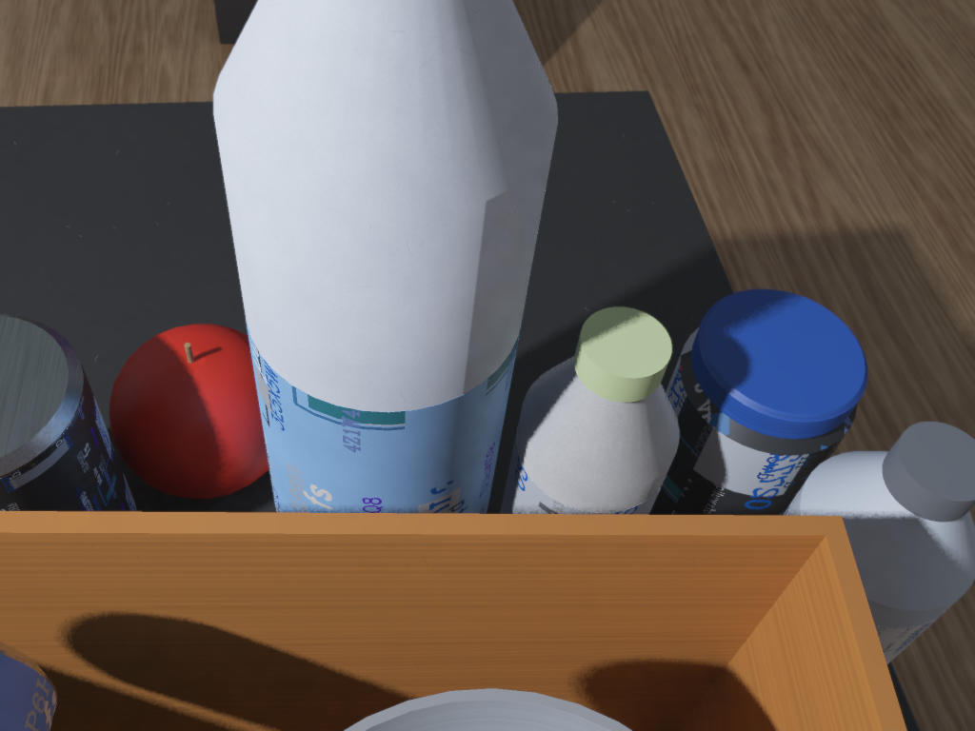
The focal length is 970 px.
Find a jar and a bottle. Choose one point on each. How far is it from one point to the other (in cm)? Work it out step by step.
Jar: at (759, 404), depth ≈ 35.6 cm
Bottle: at (597, 424), depth ≈ 32.4 cm
Difference across the image ≈ 6.3 cm
Depth difference = 35.6 - 32.4 = 3.2 cm
Distance = sqrt(difference across the image^2 + depth difference^2) = sqrt(6.3^2 + 3.2^2) = 7.1 cm
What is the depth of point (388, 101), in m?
0.21
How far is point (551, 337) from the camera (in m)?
0.51
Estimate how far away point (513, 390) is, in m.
0.49
